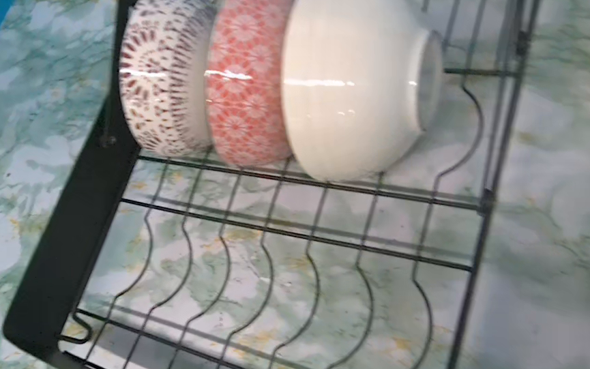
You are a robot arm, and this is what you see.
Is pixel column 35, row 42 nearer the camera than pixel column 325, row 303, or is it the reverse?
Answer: pixel column 325, row 303
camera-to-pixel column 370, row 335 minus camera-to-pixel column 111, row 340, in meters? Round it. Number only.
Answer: -0.05
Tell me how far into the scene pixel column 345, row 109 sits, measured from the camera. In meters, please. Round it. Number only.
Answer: 0.25
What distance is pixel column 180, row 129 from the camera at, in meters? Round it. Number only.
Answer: 0.32
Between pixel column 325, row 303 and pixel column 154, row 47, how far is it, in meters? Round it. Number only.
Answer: 0.19
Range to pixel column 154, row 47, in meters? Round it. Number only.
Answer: 0.30
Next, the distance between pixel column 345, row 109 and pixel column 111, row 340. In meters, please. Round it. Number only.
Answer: 0.24
